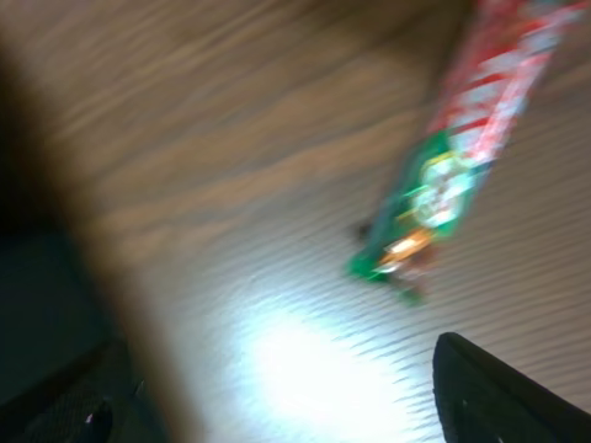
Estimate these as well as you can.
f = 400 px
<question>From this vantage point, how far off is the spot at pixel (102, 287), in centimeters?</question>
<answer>22.2 cm.</answer>
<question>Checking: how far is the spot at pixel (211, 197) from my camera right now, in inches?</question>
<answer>7.9 in.</answer>
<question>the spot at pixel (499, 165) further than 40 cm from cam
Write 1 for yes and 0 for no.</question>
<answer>0</answer>
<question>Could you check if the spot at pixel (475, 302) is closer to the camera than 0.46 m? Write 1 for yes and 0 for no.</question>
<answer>1</answer>
